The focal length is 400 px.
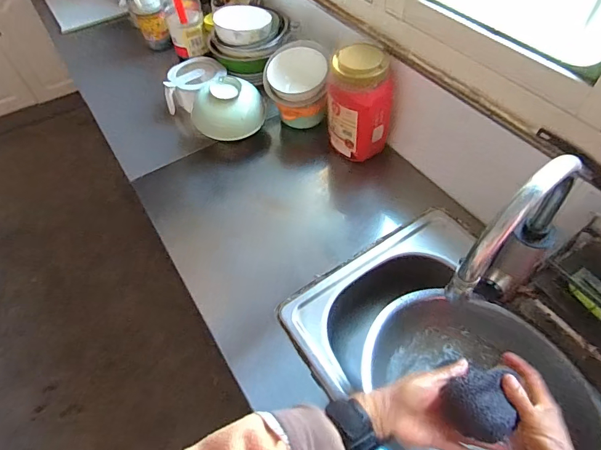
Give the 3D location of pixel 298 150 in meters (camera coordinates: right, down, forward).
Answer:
(-0.003, -0.196, 1.041)

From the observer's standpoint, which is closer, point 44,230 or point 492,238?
point 492,238

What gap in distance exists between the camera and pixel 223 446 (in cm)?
35.3

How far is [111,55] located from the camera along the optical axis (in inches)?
55.57

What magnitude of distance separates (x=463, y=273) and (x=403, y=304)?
251mm

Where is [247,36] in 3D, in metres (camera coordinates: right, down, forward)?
(-0.130, -0.470, 0.988)

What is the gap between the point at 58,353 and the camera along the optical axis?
1.422 metres

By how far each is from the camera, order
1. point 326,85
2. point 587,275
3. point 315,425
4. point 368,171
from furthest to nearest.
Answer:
point 368,171 → point 326,85 → point 587,275 → point 315,425

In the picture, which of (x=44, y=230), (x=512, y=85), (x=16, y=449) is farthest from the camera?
(x=44, y=230)

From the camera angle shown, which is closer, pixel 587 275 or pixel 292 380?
pixel 587 275

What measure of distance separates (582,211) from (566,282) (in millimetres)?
111

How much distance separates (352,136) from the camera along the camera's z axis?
856mm

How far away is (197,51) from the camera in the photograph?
3.843 ft

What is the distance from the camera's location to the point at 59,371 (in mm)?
1382

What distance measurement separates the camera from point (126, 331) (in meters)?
1.427

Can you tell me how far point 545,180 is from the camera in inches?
14.89

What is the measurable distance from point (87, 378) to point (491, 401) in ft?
4.477

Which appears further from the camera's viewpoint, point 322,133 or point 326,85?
point 322,133

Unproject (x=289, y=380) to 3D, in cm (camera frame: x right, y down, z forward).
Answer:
(-2.8, 41.8, 106.5)

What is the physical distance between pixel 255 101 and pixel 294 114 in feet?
0.310

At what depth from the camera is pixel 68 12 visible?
1620 millimetres

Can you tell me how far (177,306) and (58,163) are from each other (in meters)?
1.005

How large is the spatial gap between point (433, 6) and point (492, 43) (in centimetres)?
13.6
